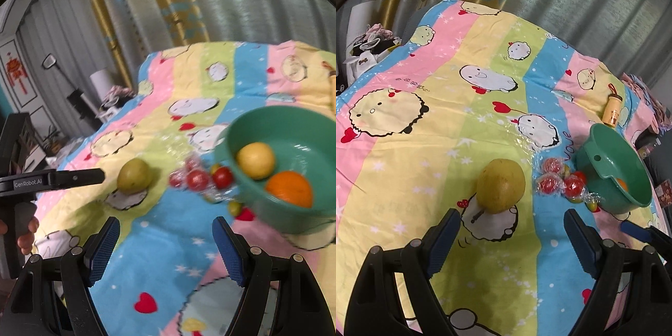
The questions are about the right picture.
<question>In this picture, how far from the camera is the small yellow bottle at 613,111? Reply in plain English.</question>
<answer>The camera is separated from the small yellow bottle at 613,111 by 493 millimeters.</answer>
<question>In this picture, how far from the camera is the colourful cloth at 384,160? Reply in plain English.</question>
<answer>The camera is separated from the colourful cloth at 384,160 by 165 millimeters.</answer>
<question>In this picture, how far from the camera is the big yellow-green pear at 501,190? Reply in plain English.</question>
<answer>The camera is separated from the big yellow-green pear at 501,190 by 161 millimeters.</answer>
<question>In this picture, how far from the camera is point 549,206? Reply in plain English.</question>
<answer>The camera is separated from point 549,206 by 219 millimeters.</answer>
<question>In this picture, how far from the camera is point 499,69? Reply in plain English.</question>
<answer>The camera is separated from point 499,69 by 453 millimeters.</answer>
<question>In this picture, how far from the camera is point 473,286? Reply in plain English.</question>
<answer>The camera is separated from point 473,286 by 123 millimeters.</answer>
